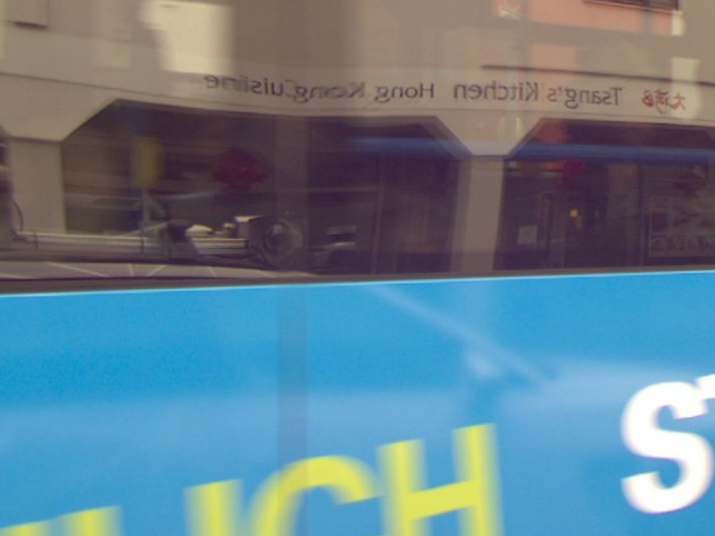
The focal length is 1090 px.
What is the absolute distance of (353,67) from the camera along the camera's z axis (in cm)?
332

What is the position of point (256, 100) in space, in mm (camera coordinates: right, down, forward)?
(-376, -618, 4219)

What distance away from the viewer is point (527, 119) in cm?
318

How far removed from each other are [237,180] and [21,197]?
5.37 feet

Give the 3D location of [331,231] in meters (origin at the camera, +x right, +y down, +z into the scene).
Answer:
(-0.06, -0.09, 2.72)

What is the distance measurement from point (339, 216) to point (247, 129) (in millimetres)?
1732

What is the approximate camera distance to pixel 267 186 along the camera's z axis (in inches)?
138

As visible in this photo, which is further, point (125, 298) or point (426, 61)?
point (125, 298)

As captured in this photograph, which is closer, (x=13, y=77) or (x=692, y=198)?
(x=13, y=77)

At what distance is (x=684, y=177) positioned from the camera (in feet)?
15.7

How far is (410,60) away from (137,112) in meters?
1.23

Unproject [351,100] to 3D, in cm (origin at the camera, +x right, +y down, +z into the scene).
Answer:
(-1, -51, 347)

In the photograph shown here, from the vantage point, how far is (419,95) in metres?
3.04

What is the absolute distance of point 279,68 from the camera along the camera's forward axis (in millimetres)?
4222

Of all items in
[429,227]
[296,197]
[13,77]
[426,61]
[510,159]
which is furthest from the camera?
[296,197]

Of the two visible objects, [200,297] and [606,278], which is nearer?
[606,278]

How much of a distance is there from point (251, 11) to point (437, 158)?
1.48 metres

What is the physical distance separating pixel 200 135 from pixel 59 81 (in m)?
2.45

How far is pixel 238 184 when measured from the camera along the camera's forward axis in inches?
156

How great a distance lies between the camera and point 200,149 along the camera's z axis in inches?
165

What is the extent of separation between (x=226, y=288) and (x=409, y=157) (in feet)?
2.52

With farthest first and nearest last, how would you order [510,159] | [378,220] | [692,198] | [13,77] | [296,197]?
[692,198] → [296,197] → [510,159] → [378,220] → [13,77]

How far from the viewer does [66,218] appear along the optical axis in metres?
2.24
